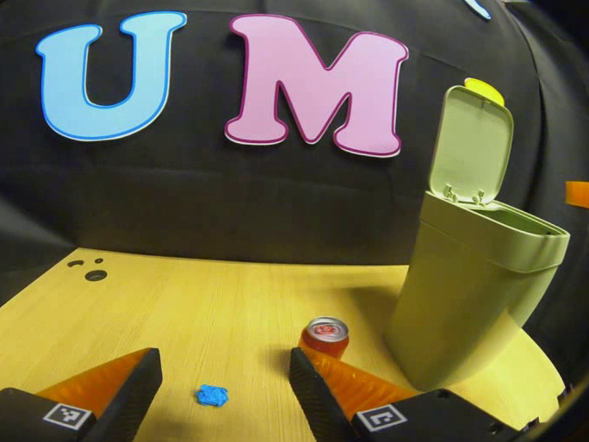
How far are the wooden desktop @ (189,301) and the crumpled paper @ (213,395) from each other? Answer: 252 mm
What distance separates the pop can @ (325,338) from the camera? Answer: 293 mm
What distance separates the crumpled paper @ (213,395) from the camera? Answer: 265 mm
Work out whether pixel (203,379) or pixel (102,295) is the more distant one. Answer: pixel (102,295)
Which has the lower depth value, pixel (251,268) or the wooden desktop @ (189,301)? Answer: the wooden desktop @ (189,301)
